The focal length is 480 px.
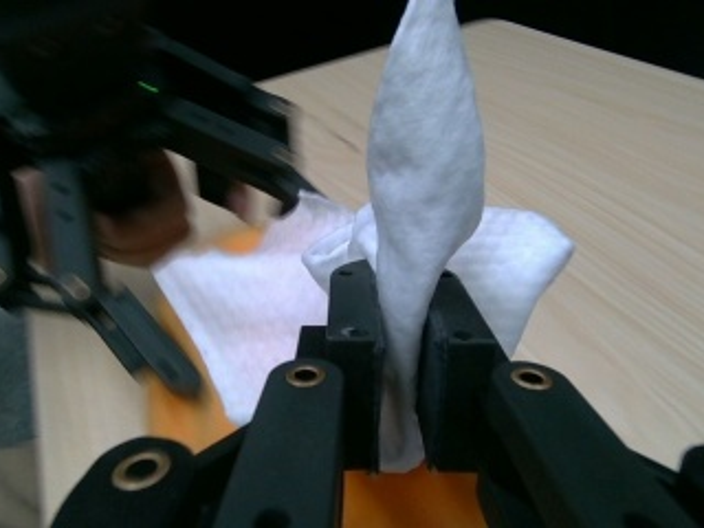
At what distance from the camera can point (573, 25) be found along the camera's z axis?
4.428 ft

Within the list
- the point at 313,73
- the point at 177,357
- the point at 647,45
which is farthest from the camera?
the point at 647,45

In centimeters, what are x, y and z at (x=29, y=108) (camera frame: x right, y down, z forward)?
(-10.4, -5.0, 15.0)

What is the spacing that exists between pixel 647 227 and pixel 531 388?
0.976 ft

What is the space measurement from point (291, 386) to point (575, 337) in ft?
0.730

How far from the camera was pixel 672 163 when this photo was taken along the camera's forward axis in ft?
1.186

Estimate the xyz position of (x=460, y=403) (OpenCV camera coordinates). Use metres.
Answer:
(0.017, 0.021, 0.074)

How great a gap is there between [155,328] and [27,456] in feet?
0.819

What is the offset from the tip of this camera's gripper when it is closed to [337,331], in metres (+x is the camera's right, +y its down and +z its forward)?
(-0.009, 0.004, -0.039)

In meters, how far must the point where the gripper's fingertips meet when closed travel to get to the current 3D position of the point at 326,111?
0.391

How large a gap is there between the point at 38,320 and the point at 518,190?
330mm

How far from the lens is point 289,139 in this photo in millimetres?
186

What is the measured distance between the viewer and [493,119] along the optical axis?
0.433 metres

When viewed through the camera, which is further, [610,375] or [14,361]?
[14,361]

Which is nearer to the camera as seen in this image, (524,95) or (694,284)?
(694,284)

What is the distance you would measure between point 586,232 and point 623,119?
170 millimetres

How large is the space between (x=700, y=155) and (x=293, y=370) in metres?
0.417

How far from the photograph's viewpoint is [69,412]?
0.235 m

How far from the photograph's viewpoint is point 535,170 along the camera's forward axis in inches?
14.41

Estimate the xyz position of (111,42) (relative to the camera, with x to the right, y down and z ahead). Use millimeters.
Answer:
(-80, -74, 156)

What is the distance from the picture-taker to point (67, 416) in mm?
233

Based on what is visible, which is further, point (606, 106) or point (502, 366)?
point (606, 106)

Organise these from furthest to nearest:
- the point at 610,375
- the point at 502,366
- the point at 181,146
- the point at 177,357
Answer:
the point at 610,375 > the point at 181,146 > the point at 177,357 > the point at 502,366

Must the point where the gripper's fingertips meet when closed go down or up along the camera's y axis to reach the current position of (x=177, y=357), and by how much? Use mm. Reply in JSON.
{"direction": "down", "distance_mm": 20}

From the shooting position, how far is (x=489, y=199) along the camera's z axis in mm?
344

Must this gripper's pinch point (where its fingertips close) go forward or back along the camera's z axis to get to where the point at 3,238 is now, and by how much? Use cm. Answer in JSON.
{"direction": "forward", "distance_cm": 2.3}

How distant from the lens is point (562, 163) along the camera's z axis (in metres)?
0.370
